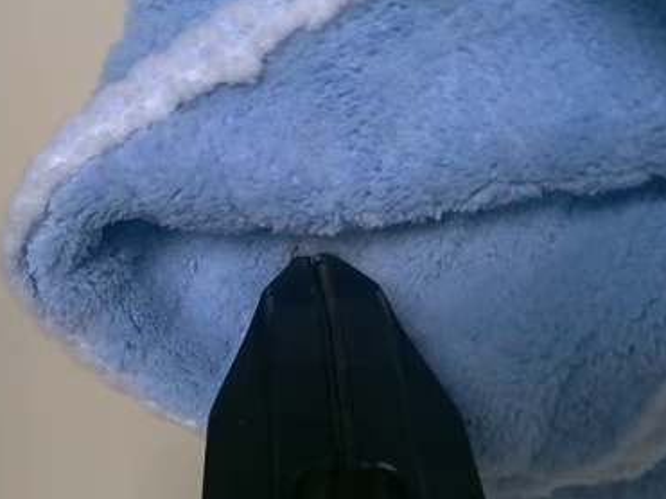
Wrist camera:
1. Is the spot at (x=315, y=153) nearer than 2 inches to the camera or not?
No
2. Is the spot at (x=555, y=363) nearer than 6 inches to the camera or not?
Yes
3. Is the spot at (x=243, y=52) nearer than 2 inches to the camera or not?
No
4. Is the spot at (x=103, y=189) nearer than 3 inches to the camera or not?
No
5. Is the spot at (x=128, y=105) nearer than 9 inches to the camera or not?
Yes
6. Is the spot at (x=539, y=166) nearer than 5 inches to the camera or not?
Yes
